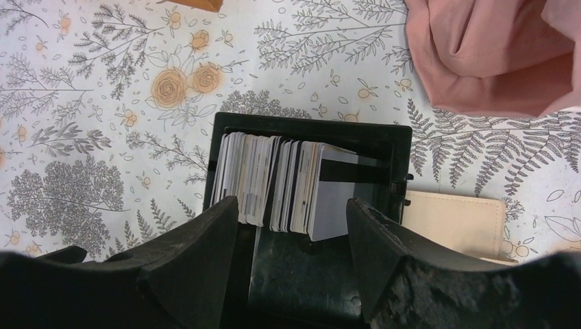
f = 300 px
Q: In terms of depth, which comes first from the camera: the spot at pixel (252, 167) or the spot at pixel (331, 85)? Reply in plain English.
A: The spot at pixel (252, 167) is closest.
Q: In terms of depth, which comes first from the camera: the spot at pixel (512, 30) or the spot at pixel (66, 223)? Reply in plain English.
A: The spot at pixel (512, 30) is closest.
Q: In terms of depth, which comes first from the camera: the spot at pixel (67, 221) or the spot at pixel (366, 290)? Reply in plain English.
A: The spot at pixel (366, 290) is closest.
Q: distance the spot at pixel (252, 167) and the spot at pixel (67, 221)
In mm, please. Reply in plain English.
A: The distance is about 257 millimeters.
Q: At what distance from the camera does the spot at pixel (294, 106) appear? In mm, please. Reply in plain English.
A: The depth is 258 millimeters.
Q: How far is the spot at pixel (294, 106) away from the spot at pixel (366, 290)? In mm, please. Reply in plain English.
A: About 180 millimeters, straight-line.
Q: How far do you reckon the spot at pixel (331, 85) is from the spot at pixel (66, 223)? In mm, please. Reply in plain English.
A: They're about 306 millimeters apart.
